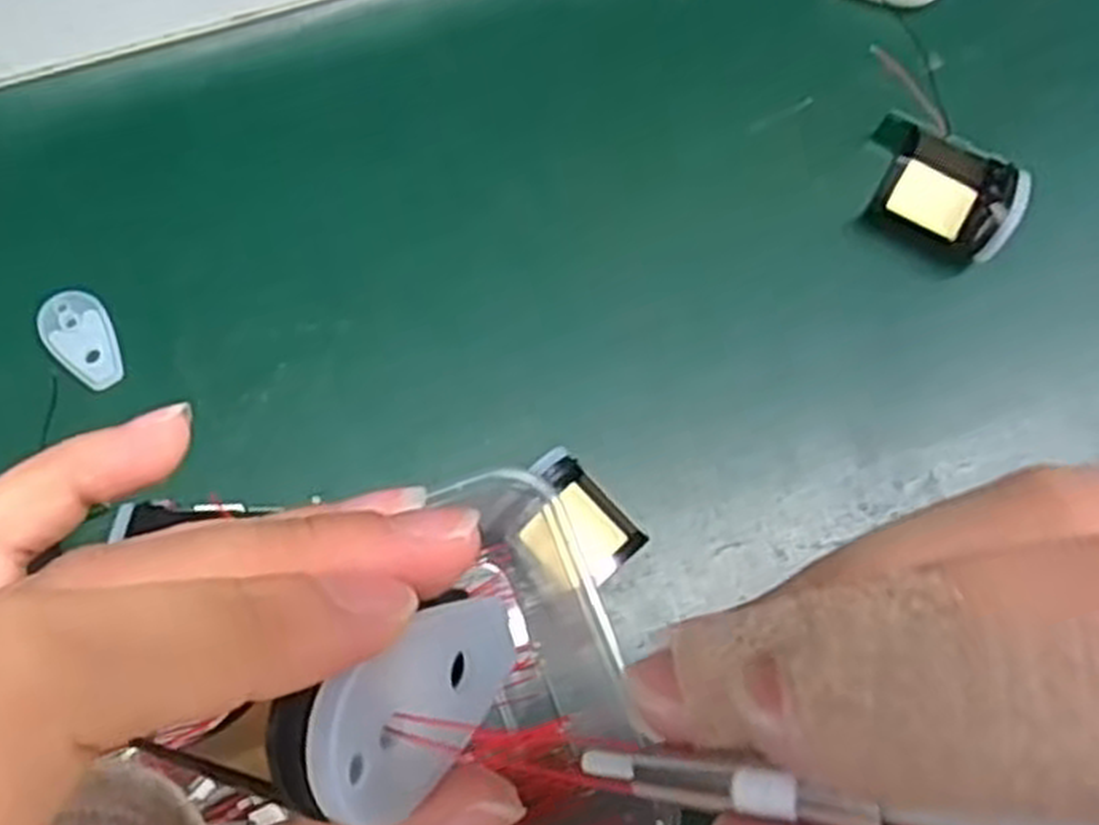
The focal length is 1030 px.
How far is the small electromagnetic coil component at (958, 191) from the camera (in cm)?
34.2
